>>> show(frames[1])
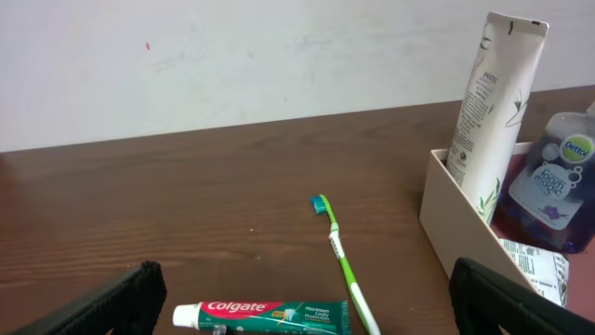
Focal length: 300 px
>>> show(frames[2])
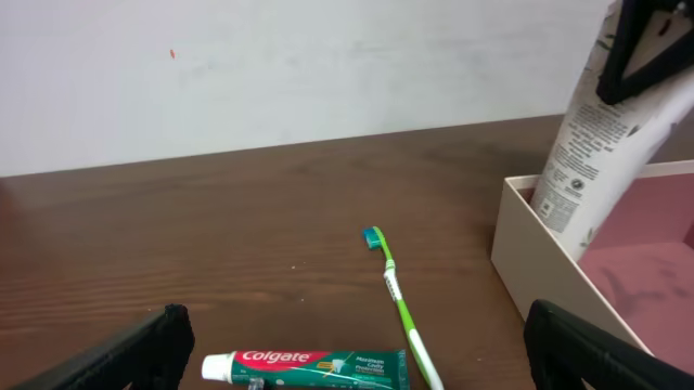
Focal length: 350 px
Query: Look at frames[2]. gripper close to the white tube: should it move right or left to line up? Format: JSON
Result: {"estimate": "right"}
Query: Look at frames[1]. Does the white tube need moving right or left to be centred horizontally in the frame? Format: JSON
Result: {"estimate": "left"}
